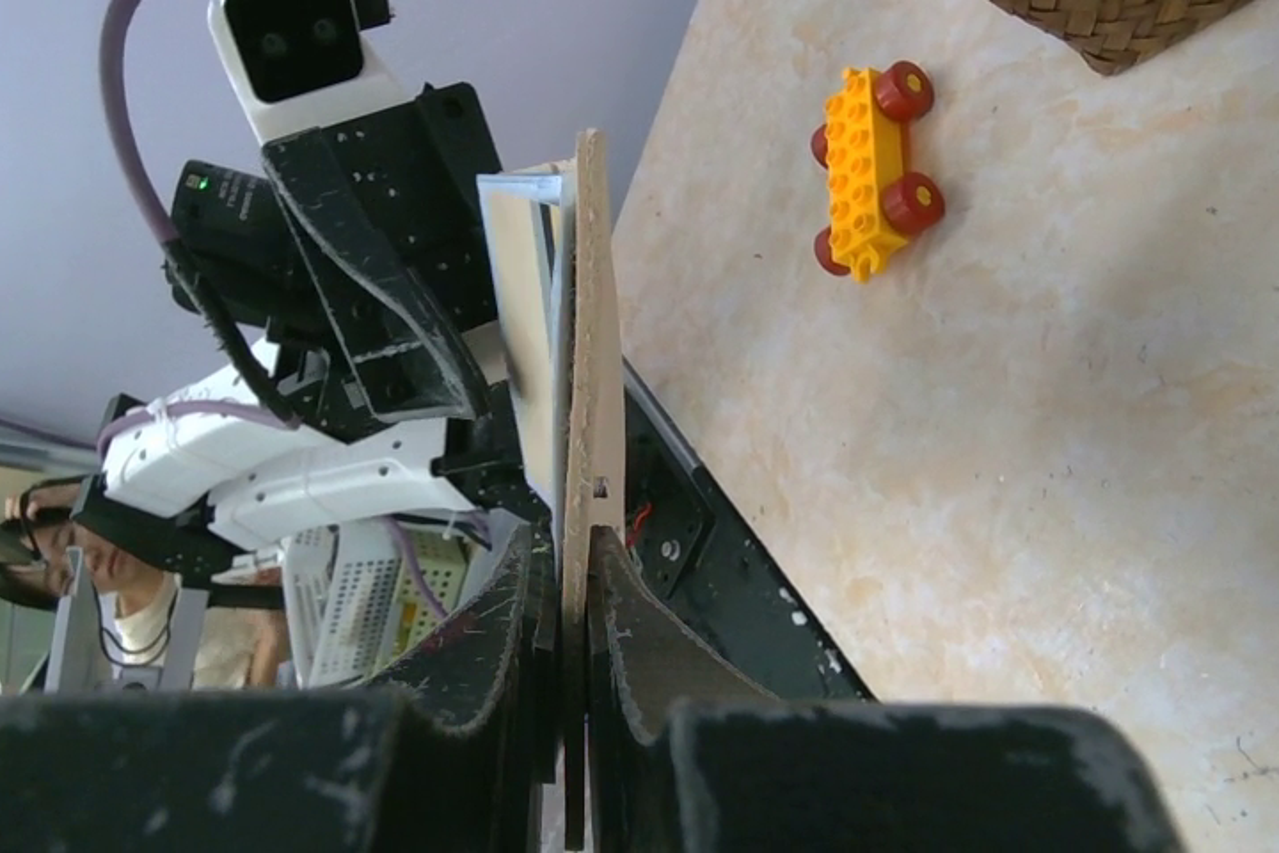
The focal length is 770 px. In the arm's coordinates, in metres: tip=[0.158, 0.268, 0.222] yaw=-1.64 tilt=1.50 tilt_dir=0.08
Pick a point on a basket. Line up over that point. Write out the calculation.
Basket: pixel (1127, 43)
Spot straight below the gripper: (1208, 658)
Offset right in the image ≈ 0.064 m, ignoring height (the point only appears left of the landing spot because of the viewpoint)
Offset up in the image ≈ 0.200 m
Image right, in the arm's axes = (cos(yaw), sin(yaw)) = (cos(-1.64), sin(-1.64)) = (-0.069, -0.998)
Image up, in the arm's axes = (-sin(yaw), cos(yaw)) = (0.998, -0.069)
Move = offset right × image right + offset up × image up = 0.064 × (-0.069, -0.998) + 0.200 × (0.998, -0.069) = (0.195, -0.078) m
Target = tip + move = (0.158, 0.268) + (0.195, -0.078) = (0.353, 0.190) m
Length of the move = √(0.195² + (-0.078)²) = 0.210 m
Lined up before moving (within 0.02 m)? 0.210 ≥ 0.02, so no
